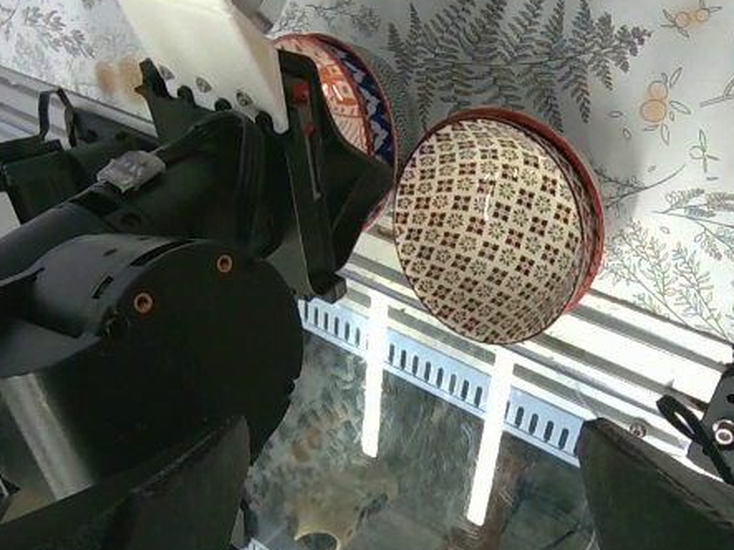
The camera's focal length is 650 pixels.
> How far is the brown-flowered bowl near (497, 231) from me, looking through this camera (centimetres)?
31.2 centimetres
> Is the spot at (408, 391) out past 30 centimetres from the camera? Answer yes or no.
yes
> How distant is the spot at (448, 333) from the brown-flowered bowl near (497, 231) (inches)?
6.4 inches
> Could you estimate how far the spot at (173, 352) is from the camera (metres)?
0.146 metres
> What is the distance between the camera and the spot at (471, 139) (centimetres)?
31.6 centimetres
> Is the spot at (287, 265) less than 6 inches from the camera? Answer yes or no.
no
